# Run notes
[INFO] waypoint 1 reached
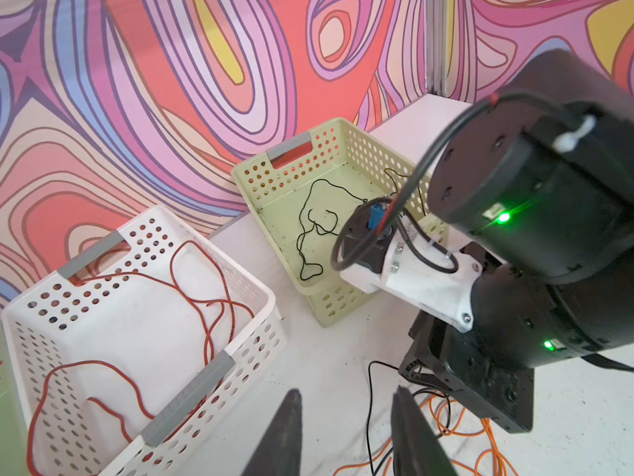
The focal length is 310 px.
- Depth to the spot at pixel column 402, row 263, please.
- Approximately 19 centimetres
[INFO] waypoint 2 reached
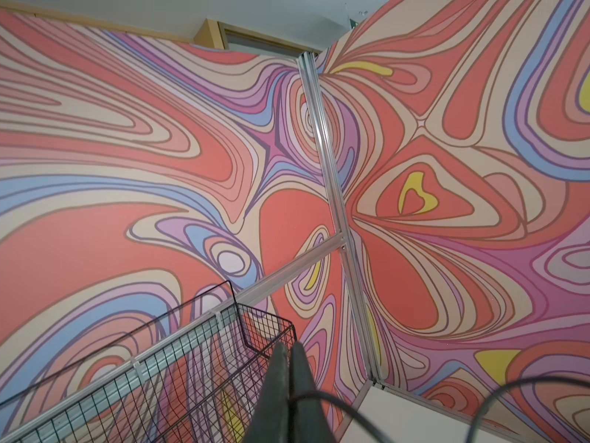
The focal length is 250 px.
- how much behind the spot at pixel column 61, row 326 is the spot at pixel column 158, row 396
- Approximately 8 centimetres
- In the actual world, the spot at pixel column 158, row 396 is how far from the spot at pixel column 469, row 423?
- Approximately 72 centimetres
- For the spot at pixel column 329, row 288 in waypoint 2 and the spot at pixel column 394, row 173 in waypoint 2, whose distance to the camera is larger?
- The spot at pixel column 329, row 288 in waypoint 2
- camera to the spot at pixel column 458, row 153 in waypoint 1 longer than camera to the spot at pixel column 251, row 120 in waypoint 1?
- Nope
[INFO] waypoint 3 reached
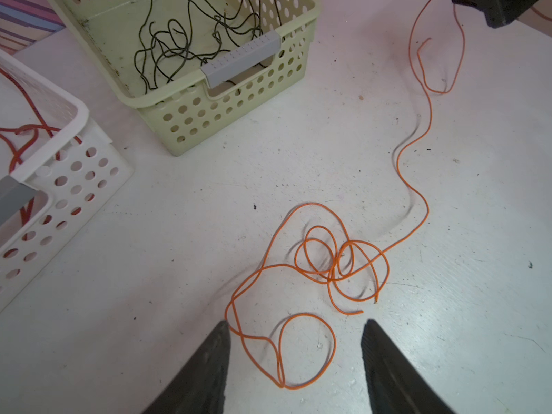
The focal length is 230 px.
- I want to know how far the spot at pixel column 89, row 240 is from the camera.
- Approximately 24 centimetres
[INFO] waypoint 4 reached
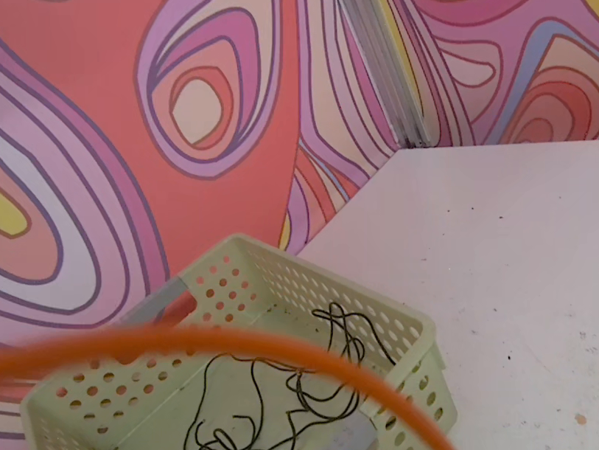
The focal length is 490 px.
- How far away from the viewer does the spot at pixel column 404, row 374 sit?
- Approximately 26 centimetres
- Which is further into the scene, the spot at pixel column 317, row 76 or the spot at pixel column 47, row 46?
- The spot at pixel column 317, row 76
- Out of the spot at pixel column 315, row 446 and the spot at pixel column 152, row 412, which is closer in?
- The spot at pixel column 315, row 446
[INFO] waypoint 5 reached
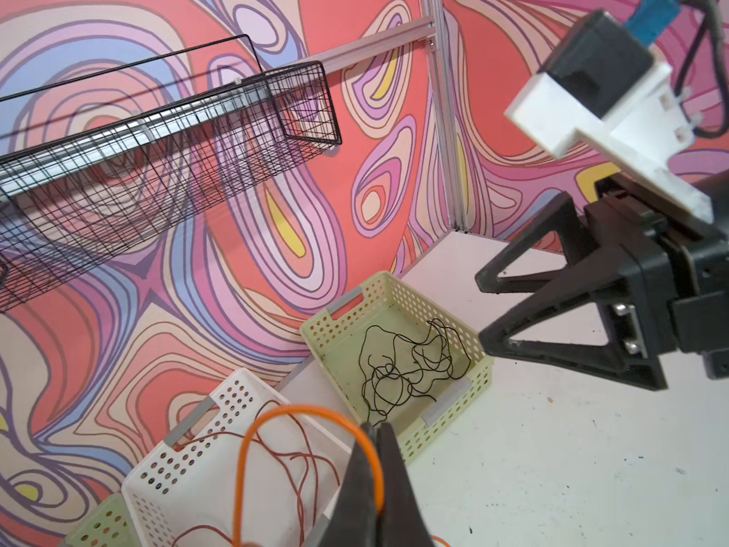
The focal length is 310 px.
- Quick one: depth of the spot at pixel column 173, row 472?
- Approximately 49 centimetres
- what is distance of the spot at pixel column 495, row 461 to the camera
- Approximately 40 centimetres
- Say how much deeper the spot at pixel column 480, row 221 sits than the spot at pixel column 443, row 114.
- Approximately 12 centimetres
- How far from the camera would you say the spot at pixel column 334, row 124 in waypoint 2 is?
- Approximately 71 centimetres
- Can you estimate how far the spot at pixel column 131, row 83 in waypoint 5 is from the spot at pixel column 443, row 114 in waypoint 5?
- Approximately 60 centimetres
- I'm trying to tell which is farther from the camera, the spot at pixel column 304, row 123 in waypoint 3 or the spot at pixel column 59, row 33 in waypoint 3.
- The spot at pixel column 59, row 33 in waypoint 3
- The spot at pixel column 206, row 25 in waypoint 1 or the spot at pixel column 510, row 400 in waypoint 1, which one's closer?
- The spot at pixel column 510, row 400 in waypoint 1
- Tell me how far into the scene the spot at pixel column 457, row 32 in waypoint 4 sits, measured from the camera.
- Approximately 61 centimetres
